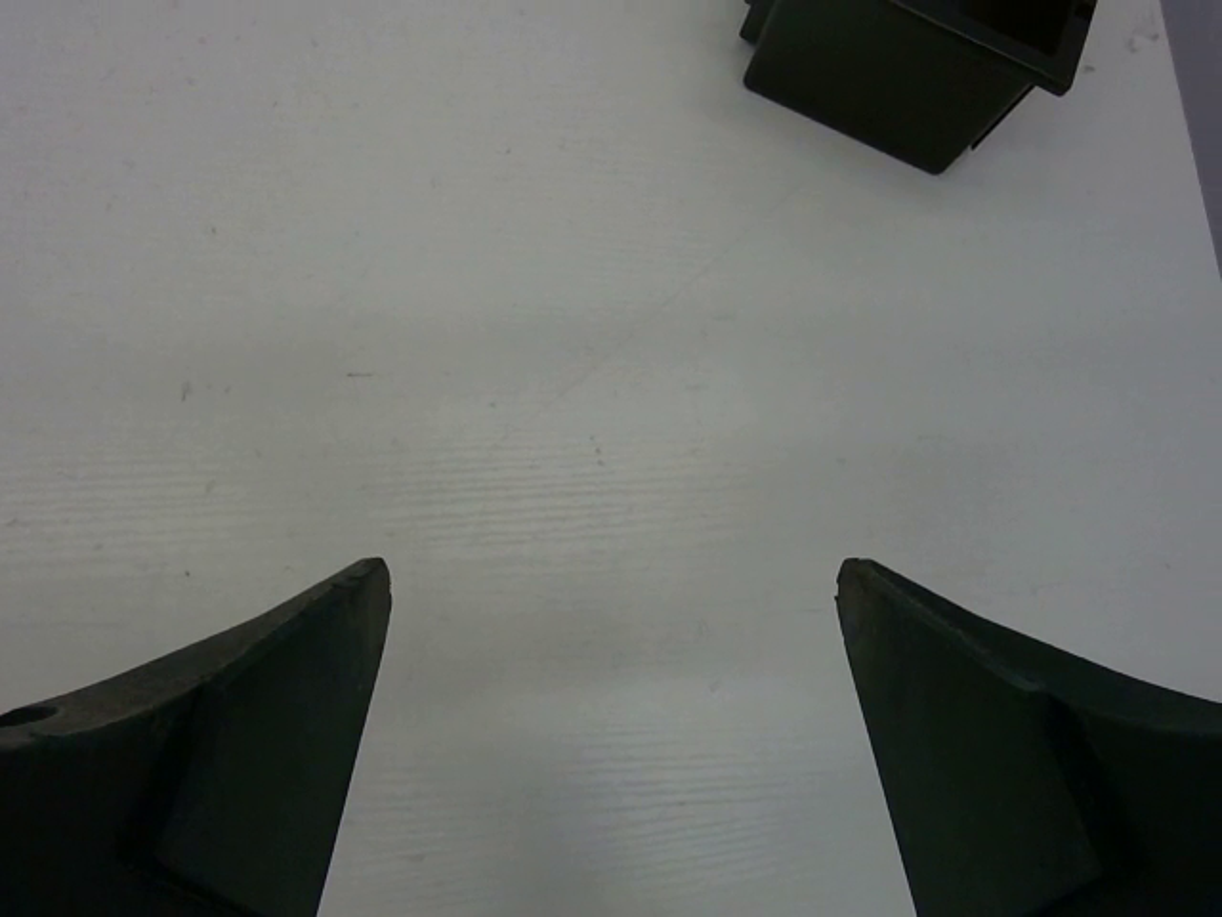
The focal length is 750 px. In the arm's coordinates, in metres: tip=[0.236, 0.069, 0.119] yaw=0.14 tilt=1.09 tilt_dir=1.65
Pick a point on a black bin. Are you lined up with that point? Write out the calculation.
Black bin: at (913, 77)
Where the gripper would land if lowered vertically: (577, 593)
Offset right in the image ≈ 0.129 m
Offset up in the image ≈ 0.204 m
Image right, in the arm's axes = (cos(yaw), sin(yaw)) = (cos(0.14), sin(0.14)) = (0.990, 0.140)
Image up, in the arm's axes = (-sin(yaw), cos(yaw)) = (-0.140, 0.990)
Move = offset right · image right + offset up · image up = 0.129 · (0.990, 0.140) + 0.204 · (-0.140, 0.990) = (0.099, 0.220) m
Target = tip + move = (0.236, 0.069) + (0.099, 0.220) = (0.335, 0.289) m
Length of the move = √(0.099² + 0.220²) = 0.241 m
Lined up (within 0.02 m)? 0.241 ≥ 0.02, so no
